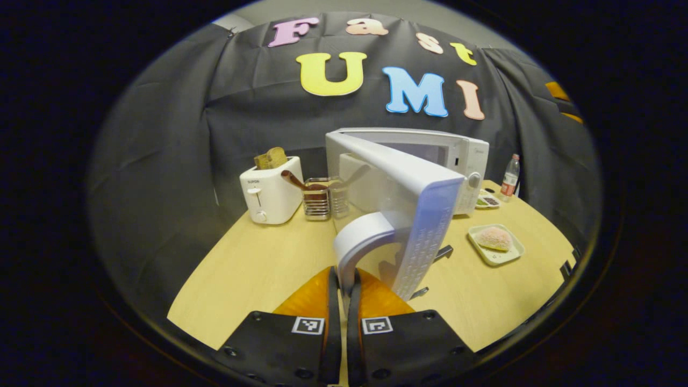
Is the white microwave @ (462, 161) nearer the camera than the curved white door handle @ (360, 236) is? Yes or no? no
The wooden table @ (252, 269) — depth? Tell me briefly. Roughly 30.7 cm from the viewpoint.
How far is the white toaster @ (271, 196) to the wooden table @ (252, 269)? Tell me briefly. ~22.3 cm
Find the depth of the small dish @ (488, 201). Tell me briefly. Estimated at 51.5 cm.
